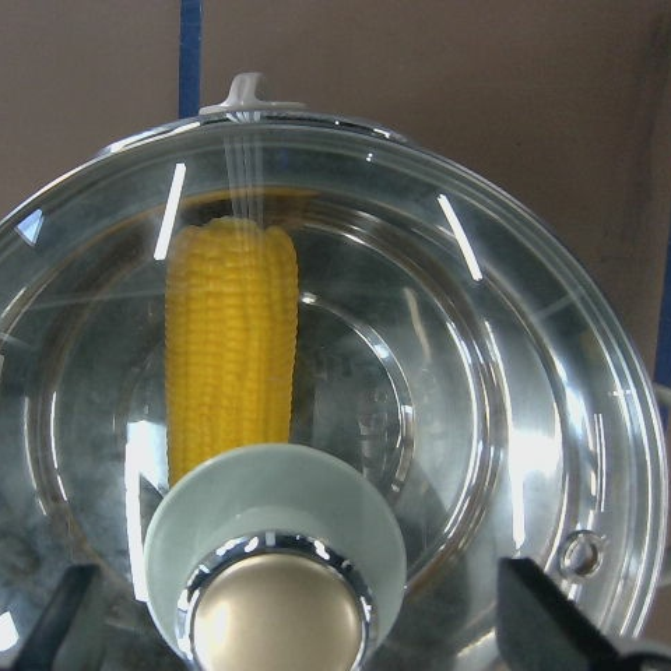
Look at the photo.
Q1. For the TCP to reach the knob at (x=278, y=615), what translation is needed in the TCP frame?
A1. Left 0.5 centimetres, down 0.1 centimetres, back 1.9 centimetres

